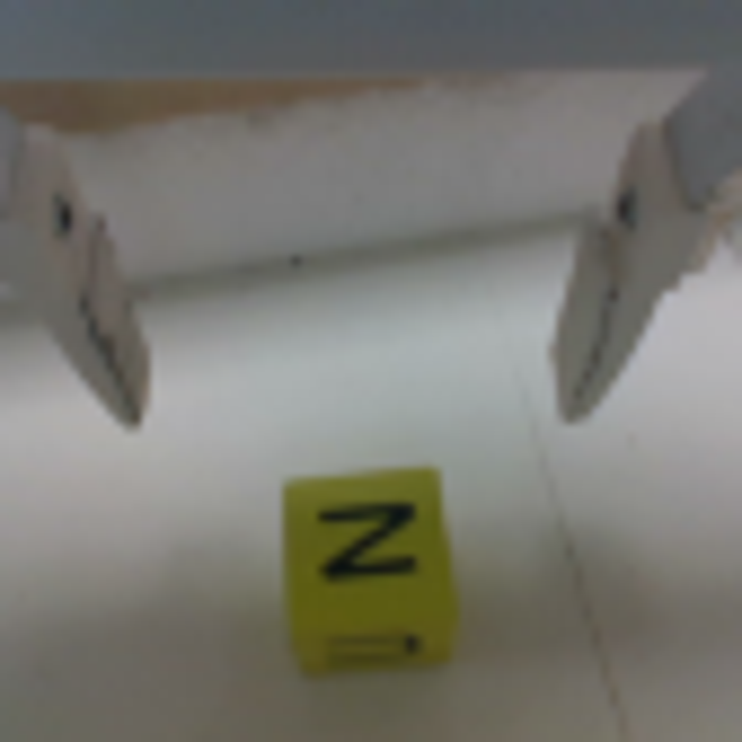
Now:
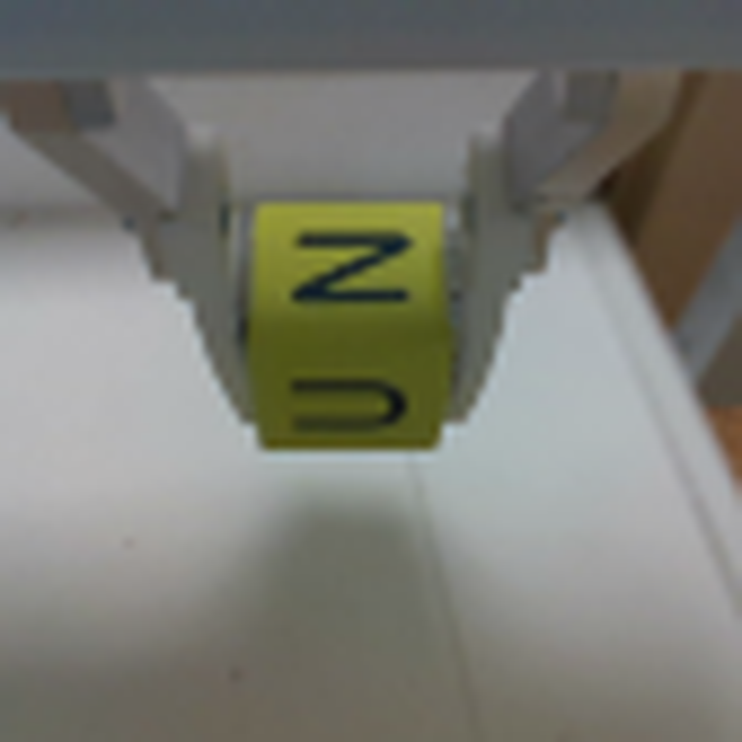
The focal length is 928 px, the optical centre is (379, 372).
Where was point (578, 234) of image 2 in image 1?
[731, 246]
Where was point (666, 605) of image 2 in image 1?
out of view
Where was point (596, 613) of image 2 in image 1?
out of view
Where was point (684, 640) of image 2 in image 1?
out of view
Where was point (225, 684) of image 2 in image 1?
out of view
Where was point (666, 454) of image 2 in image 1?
out of view
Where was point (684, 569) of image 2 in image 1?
out of view
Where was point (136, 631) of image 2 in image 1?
out of view
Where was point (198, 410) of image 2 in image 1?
hidden
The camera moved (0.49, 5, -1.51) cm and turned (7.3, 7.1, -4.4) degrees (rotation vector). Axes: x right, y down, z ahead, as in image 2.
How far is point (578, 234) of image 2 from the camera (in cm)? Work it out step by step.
Match in image 1: (731, 246)
Lens distortion: small
Without the rotation = (731, 246) rotated by (-7.3, -7.1, 4.4) degrees = (606, 389)
Parallax in y = 389 - 234 = 155 px
Pixels from centre = 389 - 372 = 17 px
Depth = (focal length × move down - pixels from centre × move ahead) / parallax = (928 × 5 - 17 × (-1.51)) / 155 = (4640 - (-25.67)) / 155 = 4665.67 / 155 = 30.1 cm
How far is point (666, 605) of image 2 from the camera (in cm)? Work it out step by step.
Match in image 1: out of view, so can't triangulate
Depth ≈ 22.5 cm
